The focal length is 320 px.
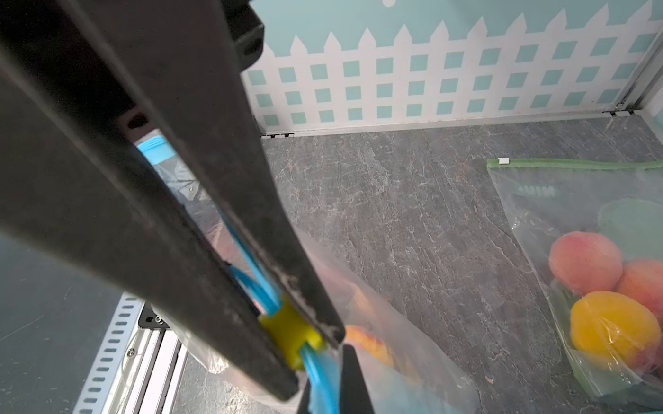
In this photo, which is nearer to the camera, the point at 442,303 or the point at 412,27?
the point at 442,303

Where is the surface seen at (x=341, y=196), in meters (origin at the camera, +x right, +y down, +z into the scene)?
(0.017, -0.018, 0.529)

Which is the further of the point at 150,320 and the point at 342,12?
the point at 342,12

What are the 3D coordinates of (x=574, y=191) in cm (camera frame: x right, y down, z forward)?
(36.5, -2.2, 47.5)

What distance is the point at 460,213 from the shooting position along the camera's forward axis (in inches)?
18.99

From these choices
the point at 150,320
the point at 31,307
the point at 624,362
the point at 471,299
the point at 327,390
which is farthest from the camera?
the point at 31,307

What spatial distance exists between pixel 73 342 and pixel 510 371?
57.1 cm

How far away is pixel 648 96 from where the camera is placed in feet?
1.80

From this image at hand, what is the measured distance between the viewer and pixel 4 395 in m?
0.42

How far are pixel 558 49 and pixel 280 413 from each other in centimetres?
66.3

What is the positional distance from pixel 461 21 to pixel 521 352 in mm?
453

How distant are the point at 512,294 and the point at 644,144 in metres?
0.35

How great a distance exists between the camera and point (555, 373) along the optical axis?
360mm

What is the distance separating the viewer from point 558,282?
41.0 centimetres

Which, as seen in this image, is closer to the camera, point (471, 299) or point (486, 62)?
point (471, 299)

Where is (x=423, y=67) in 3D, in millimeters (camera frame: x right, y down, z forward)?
(165, -235, 566)

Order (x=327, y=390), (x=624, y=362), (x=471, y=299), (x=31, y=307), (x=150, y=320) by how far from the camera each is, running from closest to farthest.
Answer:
(x=327, y=390), (x=624, y=362), (x=471, y=299), (x=150, y=320), (x=31, y=307)

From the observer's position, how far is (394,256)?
1.506 feet

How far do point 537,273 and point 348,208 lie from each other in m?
0.27

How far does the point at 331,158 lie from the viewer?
57.7 centimetres

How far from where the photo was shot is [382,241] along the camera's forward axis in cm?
47.5

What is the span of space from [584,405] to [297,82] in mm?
594

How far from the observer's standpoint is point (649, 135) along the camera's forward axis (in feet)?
1.68
